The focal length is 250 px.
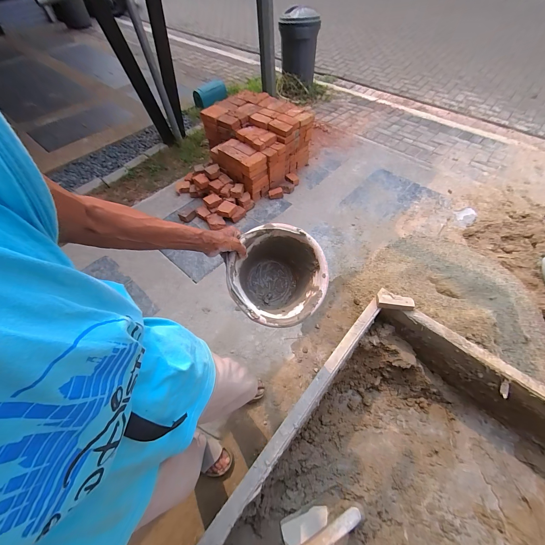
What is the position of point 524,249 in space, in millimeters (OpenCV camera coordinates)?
(1366, -126, 1346)

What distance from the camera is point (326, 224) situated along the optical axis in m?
1.61

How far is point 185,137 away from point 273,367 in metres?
2.06

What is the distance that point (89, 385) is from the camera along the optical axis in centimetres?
20.7

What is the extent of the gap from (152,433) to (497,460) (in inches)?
48.91

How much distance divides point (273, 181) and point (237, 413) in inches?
56.69

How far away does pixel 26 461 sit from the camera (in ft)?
0.58

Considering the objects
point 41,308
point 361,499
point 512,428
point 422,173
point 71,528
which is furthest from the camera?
point 422,173

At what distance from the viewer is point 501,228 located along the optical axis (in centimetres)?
144.5

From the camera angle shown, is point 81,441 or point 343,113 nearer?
point 81,441

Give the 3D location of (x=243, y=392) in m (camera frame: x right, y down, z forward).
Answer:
(-0.071, 0.292, 0.605)

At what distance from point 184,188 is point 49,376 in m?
1.82

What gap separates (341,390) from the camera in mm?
1059

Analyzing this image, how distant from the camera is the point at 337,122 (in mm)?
2255

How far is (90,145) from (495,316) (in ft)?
9.61

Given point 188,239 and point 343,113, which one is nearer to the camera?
point 188,239

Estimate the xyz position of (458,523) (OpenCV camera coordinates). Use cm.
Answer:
(62.0, 83.8, 82.8)

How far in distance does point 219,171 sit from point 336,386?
148.0cm

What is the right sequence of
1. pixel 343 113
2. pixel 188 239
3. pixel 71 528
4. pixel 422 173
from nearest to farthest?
pixel 71 528 < pixel 188 239 < pixel 422 173 < pixel 343 113

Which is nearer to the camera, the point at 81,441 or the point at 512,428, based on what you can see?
the point at 81,441

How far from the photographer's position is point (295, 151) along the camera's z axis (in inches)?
69.26

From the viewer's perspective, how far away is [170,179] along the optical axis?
1.97 meters

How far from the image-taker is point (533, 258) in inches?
47.24
